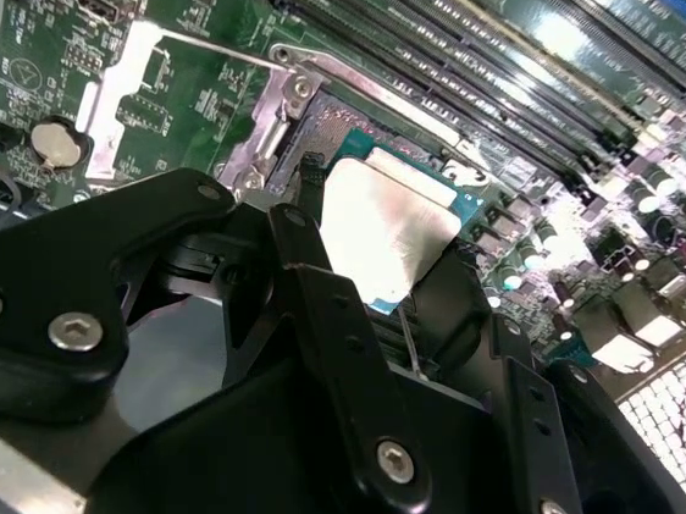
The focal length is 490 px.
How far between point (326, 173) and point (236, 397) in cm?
8.5

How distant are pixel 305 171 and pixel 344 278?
5.3 cm

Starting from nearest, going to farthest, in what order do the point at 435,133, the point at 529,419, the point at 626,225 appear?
the point at 529,419 < the point at 435,133 < the point at 626,225

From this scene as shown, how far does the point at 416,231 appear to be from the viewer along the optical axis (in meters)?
0.147

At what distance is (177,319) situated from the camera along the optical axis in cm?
22.5

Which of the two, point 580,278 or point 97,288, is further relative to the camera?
point 580,278

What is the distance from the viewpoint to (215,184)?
107mm

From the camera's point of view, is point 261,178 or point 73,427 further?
point 261,178

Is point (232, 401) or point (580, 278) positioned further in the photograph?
point (580, 278)

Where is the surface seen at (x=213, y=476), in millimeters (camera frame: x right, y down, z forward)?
(-15, 26, 57)

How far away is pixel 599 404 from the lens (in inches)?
4.03

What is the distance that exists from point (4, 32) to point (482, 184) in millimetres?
197

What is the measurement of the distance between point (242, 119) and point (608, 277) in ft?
0.609

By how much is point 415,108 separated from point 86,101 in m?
0.115

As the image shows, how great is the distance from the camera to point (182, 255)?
0.328 feet

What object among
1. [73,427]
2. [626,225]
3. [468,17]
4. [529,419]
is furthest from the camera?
[626,225]

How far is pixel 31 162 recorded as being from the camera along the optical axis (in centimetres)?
21.2

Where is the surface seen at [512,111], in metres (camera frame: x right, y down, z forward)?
(0.066, -0.056, 0.188)

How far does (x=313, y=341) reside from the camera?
0.075 meters

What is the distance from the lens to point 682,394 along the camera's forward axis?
20.6 cm

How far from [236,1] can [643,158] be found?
0.160 metres

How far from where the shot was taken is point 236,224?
0.352 feet

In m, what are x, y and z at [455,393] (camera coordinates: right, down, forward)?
(0.022, 0.026, 0.093)
